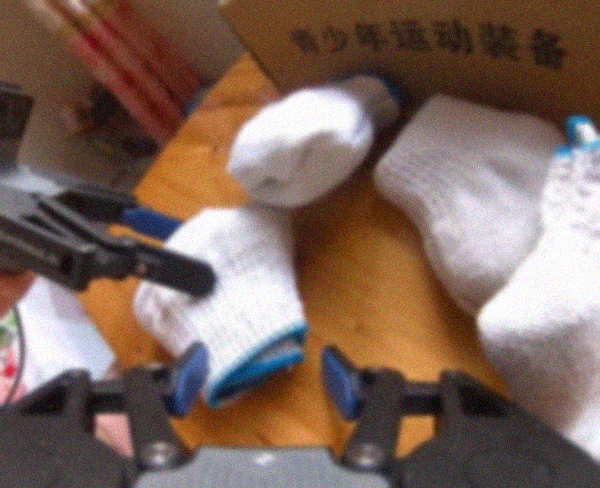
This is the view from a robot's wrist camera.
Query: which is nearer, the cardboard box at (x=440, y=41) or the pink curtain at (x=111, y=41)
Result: the cardboard box
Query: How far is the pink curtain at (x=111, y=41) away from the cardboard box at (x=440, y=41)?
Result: 104.0cm
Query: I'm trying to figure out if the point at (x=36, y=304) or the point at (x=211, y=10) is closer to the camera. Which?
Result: the point at (x=36, y=304)
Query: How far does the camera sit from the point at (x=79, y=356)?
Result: 54.8cm
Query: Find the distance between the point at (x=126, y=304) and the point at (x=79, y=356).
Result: 42.7cm
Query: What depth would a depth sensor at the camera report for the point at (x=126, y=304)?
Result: 26.4cm
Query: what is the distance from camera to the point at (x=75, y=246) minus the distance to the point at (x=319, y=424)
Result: -3.4cm
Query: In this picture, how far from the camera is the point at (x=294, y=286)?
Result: 17.6cm
